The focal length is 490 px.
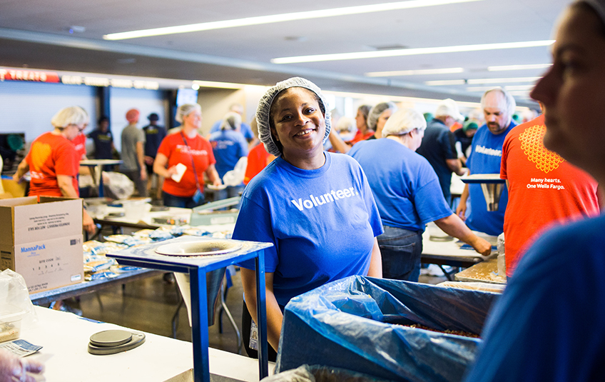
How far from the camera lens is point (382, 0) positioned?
537 cm

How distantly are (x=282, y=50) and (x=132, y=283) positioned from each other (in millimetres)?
5129

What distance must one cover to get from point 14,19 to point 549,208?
667 centimetres

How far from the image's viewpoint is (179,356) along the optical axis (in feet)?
4.92

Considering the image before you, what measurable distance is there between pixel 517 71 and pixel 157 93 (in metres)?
9.90

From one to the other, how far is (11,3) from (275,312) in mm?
5594

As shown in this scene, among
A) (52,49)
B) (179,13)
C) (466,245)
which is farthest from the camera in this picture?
(52,49)

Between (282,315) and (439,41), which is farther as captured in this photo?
(439,41)

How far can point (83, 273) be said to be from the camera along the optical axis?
250 centimetres

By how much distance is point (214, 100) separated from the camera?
50.0ft

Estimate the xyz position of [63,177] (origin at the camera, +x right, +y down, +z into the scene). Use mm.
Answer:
(-1858, -105, 3816)

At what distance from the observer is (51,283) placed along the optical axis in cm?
230

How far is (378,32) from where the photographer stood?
23.6ft

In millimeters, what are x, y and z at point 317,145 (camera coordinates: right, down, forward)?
(51, -151, 1627)

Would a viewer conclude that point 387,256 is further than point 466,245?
No

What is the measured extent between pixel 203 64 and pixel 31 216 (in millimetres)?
8211

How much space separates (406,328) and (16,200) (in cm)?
232

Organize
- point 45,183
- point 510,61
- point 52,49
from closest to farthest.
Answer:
1. point 45,183
2. point 52,49
3. point 510,61

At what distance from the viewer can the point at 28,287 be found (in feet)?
7.28

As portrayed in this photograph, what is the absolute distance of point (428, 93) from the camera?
1742 cm

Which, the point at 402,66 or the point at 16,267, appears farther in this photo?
the point at 402,66

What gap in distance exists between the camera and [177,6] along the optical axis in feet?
18.3

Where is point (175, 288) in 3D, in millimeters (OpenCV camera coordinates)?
(-1324, 1022, 5141)
